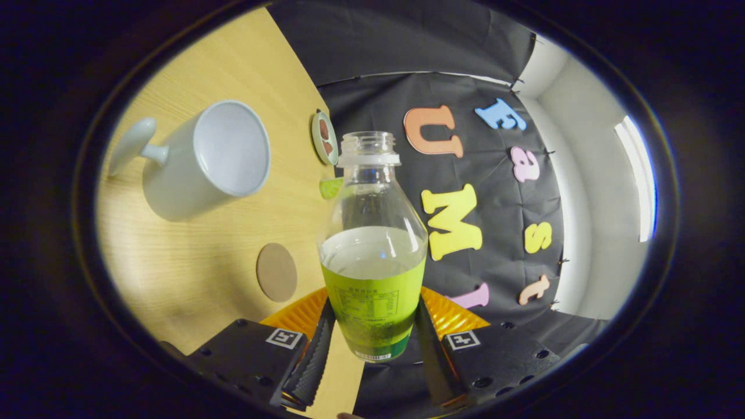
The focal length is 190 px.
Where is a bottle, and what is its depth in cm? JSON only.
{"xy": [373, 240], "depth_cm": 8.8}
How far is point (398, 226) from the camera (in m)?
0.093
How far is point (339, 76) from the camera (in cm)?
69.8
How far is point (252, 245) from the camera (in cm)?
23.4
